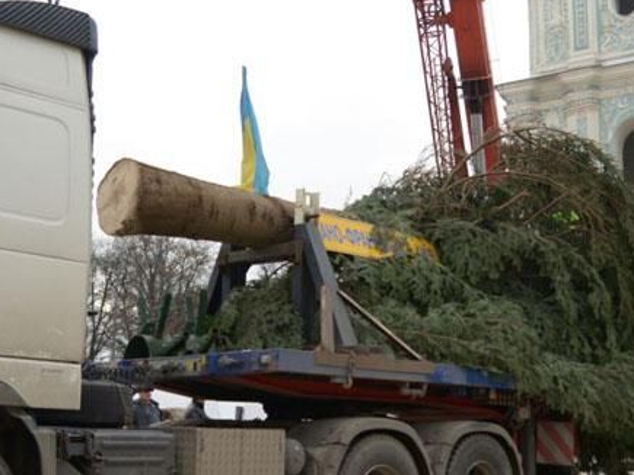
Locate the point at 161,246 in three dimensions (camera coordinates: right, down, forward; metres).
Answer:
(-5.53, 0.34, 38.20)

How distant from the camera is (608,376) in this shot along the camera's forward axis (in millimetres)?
9253

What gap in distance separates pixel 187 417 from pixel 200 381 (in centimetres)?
111

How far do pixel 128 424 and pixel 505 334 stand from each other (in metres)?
3.40

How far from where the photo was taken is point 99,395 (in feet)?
22.0

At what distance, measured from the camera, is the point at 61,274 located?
6148 millimetres

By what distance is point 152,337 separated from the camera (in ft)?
29.2

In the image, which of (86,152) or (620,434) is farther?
(620,434)

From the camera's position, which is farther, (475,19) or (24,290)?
(475,19)

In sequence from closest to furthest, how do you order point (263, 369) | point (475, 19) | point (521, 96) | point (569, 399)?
point (263, 369) → point (569, 399) → point (475, 19) → point (521, 96)

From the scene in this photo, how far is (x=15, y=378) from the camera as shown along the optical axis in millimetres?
5868

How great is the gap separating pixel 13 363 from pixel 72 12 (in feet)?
7.21

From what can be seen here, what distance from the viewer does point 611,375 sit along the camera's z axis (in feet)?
30.4

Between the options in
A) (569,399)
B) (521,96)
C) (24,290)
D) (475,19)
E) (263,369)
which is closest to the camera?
(24,290)

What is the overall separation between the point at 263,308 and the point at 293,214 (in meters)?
0.79

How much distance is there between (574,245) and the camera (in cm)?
1018

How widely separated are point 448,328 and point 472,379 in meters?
0.46

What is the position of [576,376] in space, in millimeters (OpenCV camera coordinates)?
(2208, 1185, 9017)

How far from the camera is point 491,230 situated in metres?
10.0

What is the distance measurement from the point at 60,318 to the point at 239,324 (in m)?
2.75

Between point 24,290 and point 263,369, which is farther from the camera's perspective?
point 263,369

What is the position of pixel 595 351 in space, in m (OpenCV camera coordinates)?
(2.52, 1.04, 9.59)

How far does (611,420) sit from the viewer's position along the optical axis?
919cm
